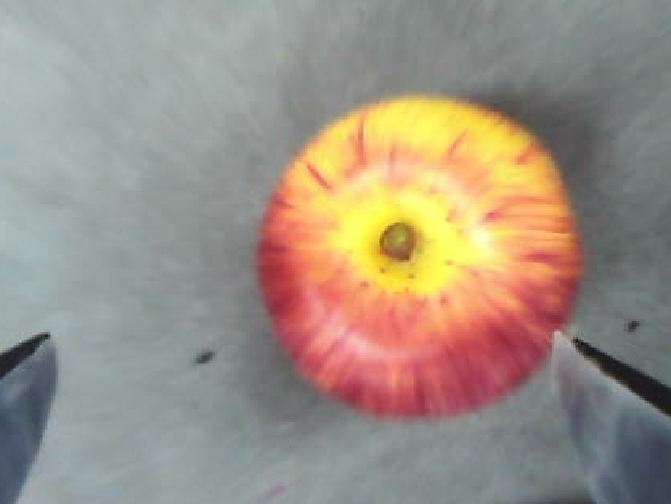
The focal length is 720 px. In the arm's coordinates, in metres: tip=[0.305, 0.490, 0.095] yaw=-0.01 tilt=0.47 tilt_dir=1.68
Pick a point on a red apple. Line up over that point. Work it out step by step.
Red apple: at (418, 252)
Where the gripper would land: (317, 347)
Gap right in the picture ≈ 0.020 m
Gap up in the picture ≈ 0.019 m
Picture right, in the arm's axes = (cos(yaw), sin(yaw)) = (cos(-0.01), sin(-0.01)) = (1.000, -0.010)
Picture up, in the arm's axes = (-sin(yaw), cos(yaw)) = (0.010, 1.000)
Move = gap right × picture right + gap up × picture up = 0.020 × (1.000, -0.010) + 0.019 × (0.010, 1.000) = (0.020, 0.019) m
Target = tip + move = (0.305, 0.490) + (0.020, 0.019) = (0.325, 0.509) m
Length of the move = √(0.020² + 0.019²) = 0.028 m
Lined up before moving (within 0.02 m)? 0.028 ≥ 0.02, so no
